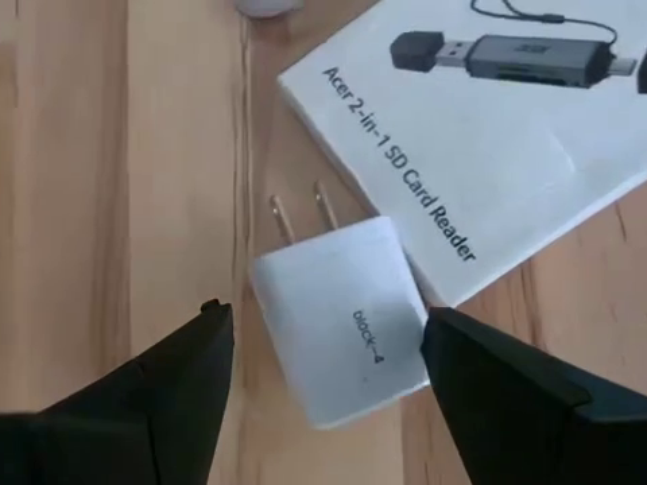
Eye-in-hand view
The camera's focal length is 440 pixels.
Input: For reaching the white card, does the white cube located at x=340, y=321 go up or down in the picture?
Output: up
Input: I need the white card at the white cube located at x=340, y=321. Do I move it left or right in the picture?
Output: left
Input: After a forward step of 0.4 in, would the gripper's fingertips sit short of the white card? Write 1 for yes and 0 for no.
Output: 1
